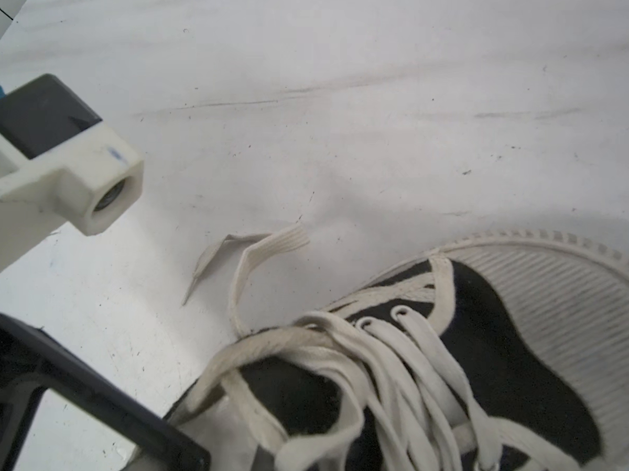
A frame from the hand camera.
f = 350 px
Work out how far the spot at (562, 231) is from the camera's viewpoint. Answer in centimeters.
17.0 cm
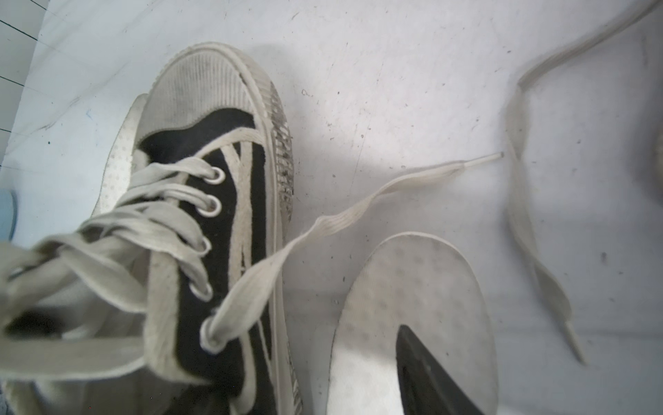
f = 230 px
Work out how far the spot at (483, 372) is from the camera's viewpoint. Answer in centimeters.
10.4 cm
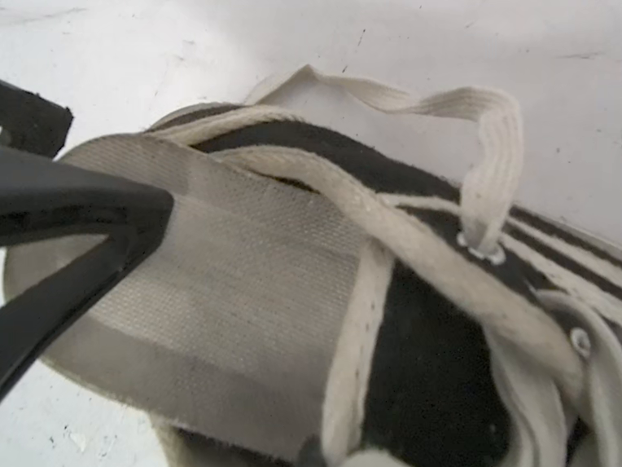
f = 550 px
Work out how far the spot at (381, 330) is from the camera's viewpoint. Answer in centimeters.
10.4 cm
